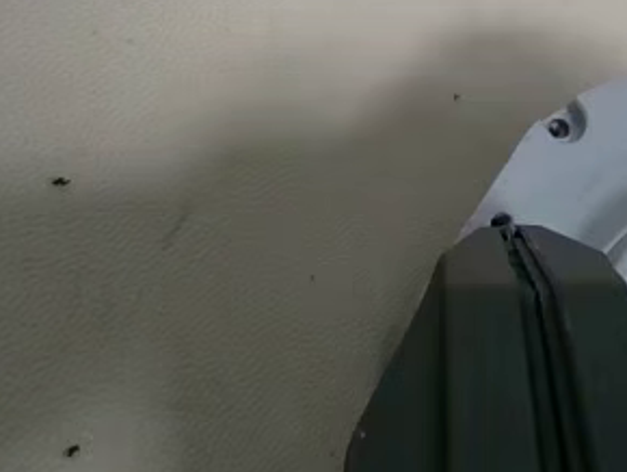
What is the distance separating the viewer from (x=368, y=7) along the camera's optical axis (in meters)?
0.137

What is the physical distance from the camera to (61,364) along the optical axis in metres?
0.106

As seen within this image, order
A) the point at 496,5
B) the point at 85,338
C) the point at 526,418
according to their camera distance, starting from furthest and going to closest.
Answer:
the point at 496,5 > the point at 85,338 > the point at 526,418

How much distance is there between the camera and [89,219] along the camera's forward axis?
0.366 ft

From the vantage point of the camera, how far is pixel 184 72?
0.122 meters

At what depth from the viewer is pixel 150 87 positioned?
0.119m

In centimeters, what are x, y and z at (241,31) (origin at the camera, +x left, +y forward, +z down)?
(1.0, 12.7, -3.0)

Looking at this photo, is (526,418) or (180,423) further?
(180,423)

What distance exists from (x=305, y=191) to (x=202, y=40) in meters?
0.026

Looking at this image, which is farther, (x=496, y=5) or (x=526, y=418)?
(x=496, y=5)

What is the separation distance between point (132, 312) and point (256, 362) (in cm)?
1.7

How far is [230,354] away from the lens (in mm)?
116

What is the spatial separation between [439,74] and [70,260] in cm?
6.6

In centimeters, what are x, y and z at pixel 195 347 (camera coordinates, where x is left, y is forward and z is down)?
(1.5, 11.4, 1.4)

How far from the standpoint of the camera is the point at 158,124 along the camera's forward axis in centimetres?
11.8

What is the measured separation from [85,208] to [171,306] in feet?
0.054

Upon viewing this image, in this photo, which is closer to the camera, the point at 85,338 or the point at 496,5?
the point at 85,338

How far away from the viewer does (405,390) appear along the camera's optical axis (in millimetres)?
69

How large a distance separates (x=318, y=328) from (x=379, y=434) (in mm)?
56

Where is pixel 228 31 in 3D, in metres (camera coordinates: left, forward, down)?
(0.012, 0.126, -0.030)

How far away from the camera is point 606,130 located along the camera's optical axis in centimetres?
10.9

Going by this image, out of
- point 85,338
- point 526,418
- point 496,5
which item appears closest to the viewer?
point 526,418
